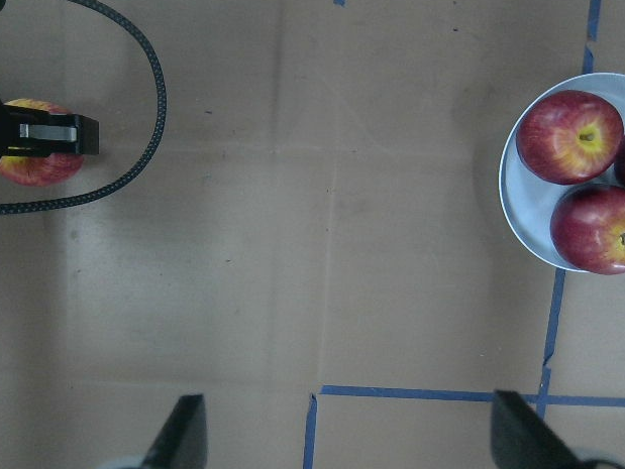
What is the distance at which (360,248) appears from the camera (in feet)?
1.498

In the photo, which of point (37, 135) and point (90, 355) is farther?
point (90, 355)

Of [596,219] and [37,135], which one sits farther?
[596,219]

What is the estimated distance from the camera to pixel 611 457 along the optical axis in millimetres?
495

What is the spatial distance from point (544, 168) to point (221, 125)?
11.27 inches

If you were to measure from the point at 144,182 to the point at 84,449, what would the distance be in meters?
0.282

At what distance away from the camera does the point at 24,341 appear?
45.8cm

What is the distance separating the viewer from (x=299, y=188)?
0.446m

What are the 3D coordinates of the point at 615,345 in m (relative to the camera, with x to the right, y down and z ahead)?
(0.310, 0.114, 0.479)

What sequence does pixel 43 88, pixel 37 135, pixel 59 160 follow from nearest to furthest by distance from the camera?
pixel 37 135 < pixel 59 160 < pixel 43 88

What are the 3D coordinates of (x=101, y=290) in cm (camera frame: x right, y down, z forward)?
(-20.5, 5.5, 45.4)

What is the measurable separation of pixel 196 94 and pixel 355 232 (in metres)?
0.197

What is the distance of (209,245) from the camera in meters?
0.452

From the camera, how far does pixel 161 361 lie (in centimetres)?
46.6

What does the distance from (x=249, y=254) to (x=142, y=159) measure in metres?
0.134

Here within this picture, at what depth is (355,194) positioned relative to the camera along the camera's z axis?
0.449 meters

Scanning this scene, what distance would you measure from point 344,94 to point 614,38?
256 millimetres

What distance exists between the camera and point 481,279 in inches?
18.29

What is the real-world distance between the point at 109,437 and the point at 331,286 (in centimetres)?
27.5

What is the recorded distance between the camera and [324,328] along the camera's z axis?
0.467m

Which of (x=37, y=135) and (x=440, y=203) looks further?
(x=440, y=203)

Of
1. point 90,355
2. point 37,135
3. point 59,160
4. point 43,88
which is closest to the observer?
point 37,135

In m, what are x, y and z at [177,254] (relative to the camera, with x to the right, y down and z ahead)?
(-0.131, 0.019, 0.452)
